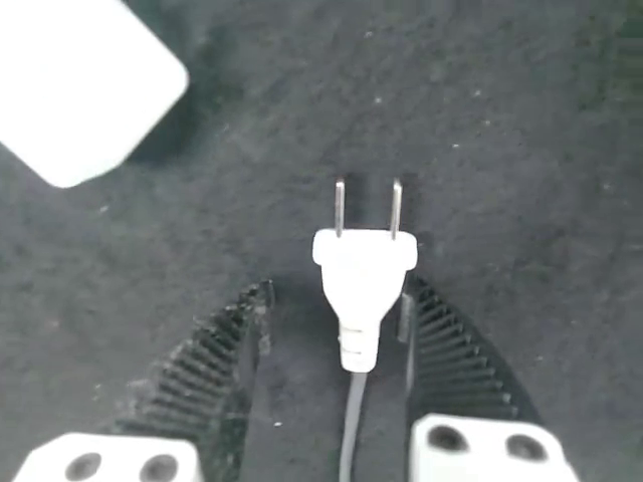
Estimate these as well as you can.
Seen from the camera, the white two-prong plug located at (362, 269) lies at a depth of 11 cm.
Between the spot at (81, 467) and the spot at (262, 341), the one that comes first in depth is the spot at (81, 467).
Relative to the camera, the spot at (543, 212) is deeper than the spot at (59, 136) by 3 cm.
